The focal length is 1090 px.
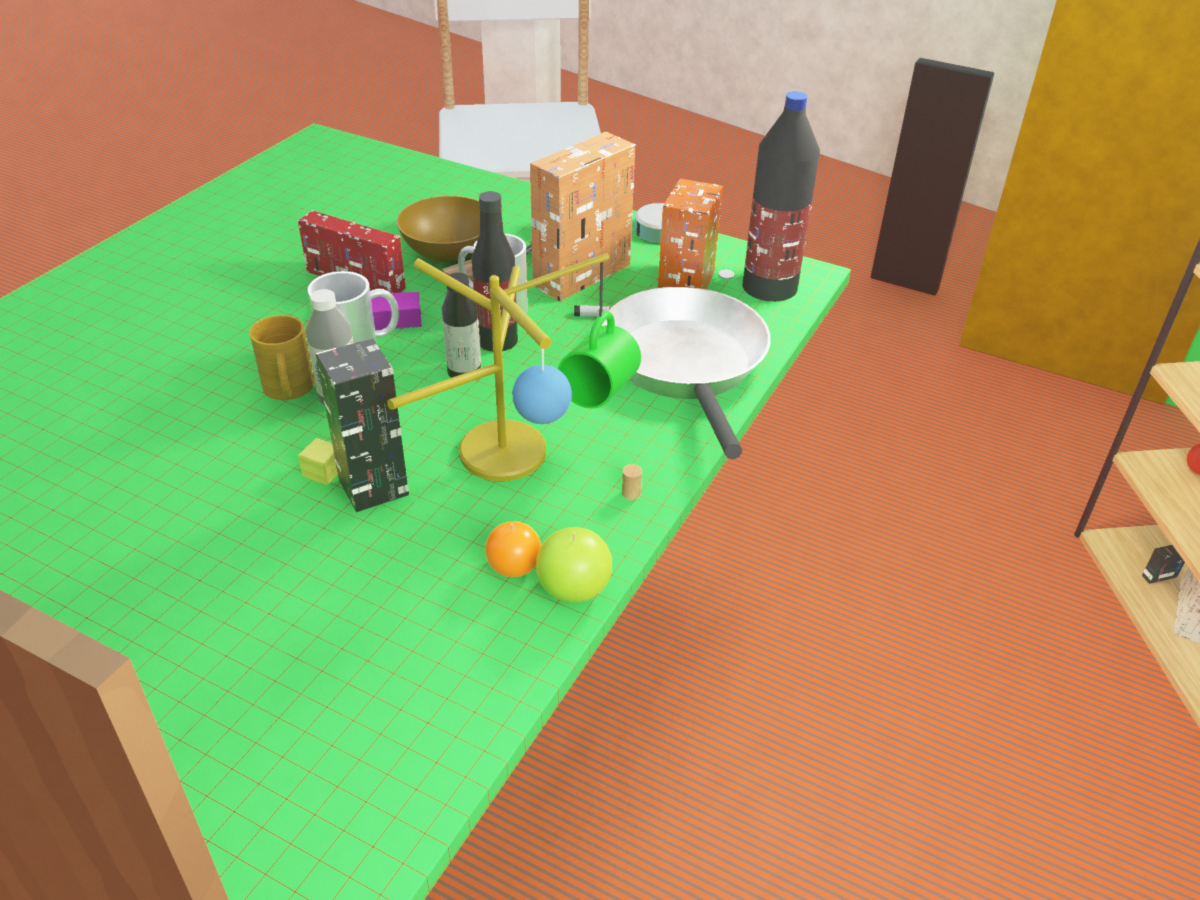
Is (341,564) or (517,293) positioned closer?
(341,564)

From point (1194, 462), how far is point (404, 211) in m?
1.665

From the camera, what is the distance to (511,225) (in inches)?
73.05

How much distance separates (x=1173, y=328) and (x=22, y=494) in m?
2.581

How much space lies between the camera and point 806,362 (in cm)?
297.3

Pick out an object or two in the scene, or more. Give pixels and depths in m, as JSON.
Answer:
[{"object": "cylinder", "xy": [631, 482], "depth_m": 1.323}, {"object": "pan", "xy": [694, 347], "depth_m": 1.585}]

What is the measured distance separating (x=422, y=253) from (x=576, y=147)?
302 mm

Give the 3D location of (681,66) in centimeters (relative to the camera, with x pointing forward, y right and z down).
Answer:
(414.8, 31.0, -145.9)

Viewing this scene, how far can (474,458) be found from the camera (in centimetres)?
137.4

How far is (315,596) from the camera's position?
1.212 metres

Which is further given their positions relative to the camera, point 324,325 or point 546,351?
point 546,351

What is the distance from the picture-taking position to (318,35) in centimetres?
476.3

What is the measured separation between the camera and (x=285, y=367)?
55.74 inches

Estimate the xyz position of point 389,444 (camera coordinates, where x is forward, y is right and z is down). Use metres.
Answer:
(1.277, -0.247, -0.006)

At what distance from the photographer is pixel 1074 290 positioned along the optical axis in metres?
2.793

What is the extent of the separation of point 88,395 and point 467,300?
1.751 feet

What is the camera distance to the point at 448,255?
5.622ft

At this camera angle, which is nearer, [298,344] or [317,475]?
[317,475]
